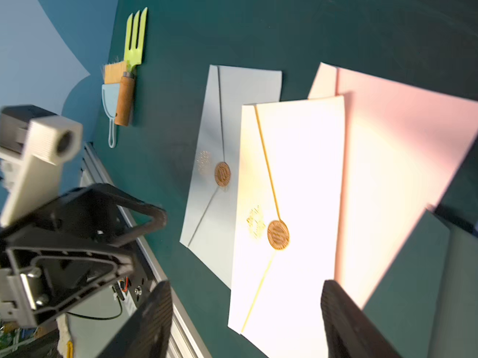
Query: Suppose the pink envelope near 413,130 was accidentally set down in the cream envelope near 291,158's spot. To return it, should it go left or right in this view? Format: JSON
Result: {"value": "right"}
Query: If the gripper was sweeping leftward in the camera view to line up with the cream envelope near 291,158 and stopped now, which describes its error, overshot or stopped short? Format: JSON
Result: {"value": "overshot"}
